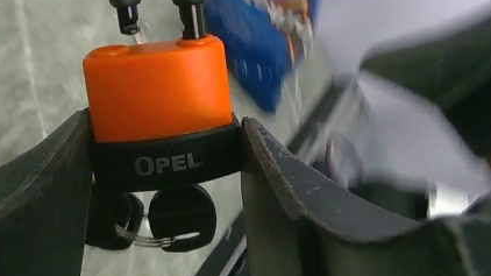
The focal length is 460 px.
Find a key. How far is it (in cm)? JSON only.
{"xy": [183, 211], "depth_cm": 14.6}
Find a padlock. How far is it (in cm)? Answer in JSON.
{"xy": [164, 121], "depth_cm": 13.0}
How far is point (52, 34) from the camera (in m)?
0.386
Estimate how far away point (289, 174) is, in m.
0.095
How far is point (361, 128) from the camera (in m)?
0.743
